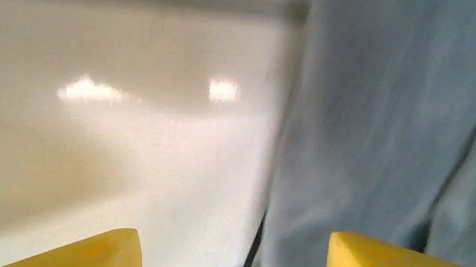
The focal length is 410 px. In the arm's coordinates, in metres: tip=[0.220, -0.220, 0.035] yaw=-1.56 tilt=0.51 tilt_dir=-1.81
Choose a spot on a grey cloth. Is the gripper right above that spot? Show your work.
Grey cloth: at (420, 128)
Where the gripper would land: (187, 177)
Offset right in the picture ≈ 0.084 m
Offset up in the picture ≈ -0.006 m (as if seen from straight overhead; perspective puts the point's pixel above the landing spot)
Picture right, in the arm's axes = (cos(yaw), sin(yaw)) = (cos(-1.56), sin(-1.56)) = (0.011, -1.000)
Picture up, in the arm's axes = (-sin(yaw), cos(yaw)) = (1.000, 0.011)
Move = offset right × picture right + offset up × picture up = 0.084 × (0.011, -1.000) + (-0.006) × (1.000, 0.011) = (-0.005, -0.084) m
New position = tip + move = (0.220, -0.220) + (-0.005, -0.084) = (0.215, -0.304) m
Distance to move = √((-0.005)² + (-0.084)²) = 0.084 m
Lined up (within 0.02 m)? 0.084 ≥ 0.02, so no
